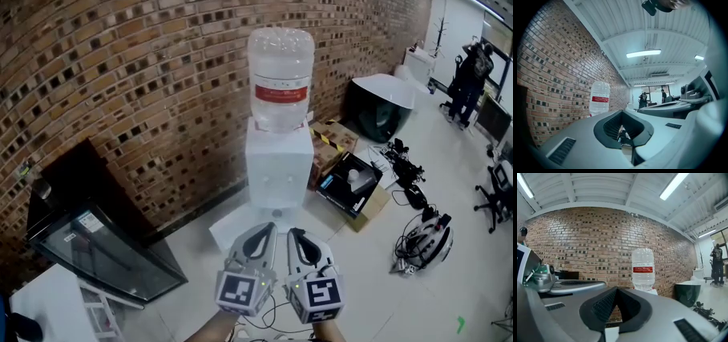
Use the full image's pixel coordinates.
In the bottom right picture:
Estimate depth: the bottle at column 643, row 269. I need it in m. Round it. 0.54 m
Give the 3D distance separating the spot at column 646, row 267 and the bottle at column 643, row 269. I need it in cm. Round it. 4 cm
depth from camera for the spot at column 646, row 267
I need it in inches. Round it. 21 in
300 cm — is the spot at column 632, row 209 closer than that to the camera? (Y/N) Y
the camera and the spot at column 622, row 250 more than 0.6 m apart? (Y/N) Y
